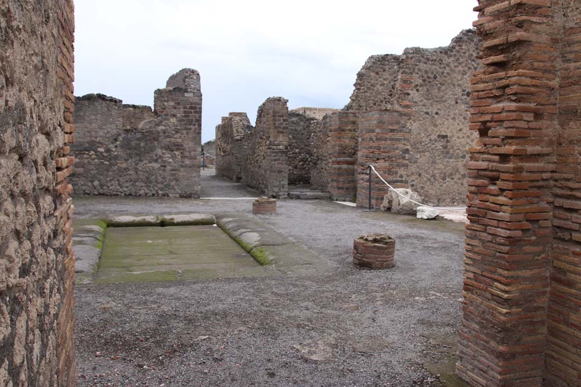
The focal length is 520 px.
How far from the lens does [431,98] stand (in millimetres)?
13353

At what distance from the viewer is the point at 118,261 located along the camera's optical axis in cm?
701

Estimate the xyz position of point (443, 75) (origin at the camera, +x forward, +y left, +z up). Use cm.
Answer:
(1341, -396, 306)

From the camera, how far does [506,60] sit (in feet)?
10.7

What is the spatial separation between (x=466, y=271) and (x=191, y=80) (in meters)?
12.2

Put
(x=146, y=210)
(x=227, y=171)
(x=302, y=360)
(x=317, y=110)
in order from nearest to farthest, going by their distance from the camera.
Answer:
(x=302, y=360) < (x=146, y=210) < (x=227, y=171) < (x=317, y=110)

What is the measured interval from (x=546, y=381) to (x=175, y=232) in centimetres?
716

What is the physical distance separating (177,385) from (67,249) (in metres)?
1.14

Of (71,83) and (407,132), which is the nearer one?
(71,83)

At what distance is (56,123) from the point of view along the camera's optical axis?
8.44ft

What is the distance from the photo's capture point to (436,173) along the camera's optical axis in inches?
531

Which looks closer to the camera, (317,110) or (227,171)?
(227,171)

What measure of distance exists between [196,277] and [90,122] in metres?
9.45

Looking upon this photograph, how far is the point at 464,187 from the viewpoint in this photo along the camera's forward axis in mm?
13949

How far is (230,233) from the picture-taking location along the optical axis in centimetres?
911

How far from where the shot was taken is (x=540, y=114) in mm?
3236

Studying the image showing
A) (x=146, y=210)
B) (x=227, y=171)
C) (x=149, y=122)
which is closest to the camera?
(x=146, y=210)

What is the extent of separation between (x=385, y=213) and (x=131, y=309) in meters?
7.68

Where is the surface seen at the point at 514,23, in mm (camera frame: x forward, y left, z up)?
(3190, -1390, 1052)

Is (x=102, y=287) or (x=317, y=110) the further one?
(x=317, y=110)

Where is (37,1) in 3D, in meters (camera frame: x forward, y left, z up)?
(1.98, 0.97, 0.73)

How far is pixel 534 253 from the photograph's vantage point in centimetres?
332

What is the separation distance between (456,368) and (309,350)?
1058mm
